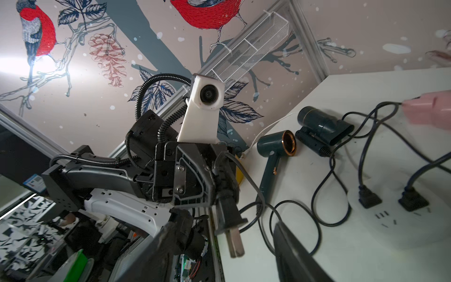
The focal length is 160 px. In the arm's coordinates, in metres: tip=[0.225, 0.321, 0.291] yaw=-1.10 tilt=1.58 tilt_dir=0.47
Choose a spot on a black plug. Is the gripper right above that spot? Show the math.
Black plug: at (227, 212)
Spot straight below the gripper: (233, 237)
Offset right in the image ~ 0.001 m
Offset up in the image ~ 0.012 m
Image right, in the arm's axes = (cos(yaw), sin(yaw)) = (cos(-1.10), sin(-1.10)) = (0.454, -0.891)
Image up, in the arm's axes = (-sin(yaw), cos(yaw)) = (0.891, 0.454)
Move = offset right * image right + offset up * image up = 0.001 * (0.454, -0.891) + 0.012 * (0.891, 0.454) = (0.011, 0.005) m
Goal = tip + move = (0.225, 0.321) + (0.011, 0.005) = (0.236, 0.326) m
Length of the move = sqrt(0.011**2 + 0.005**2) = 0.012 m
Lined up (within 0.02 m)? 0.012 < 0.02, so yes
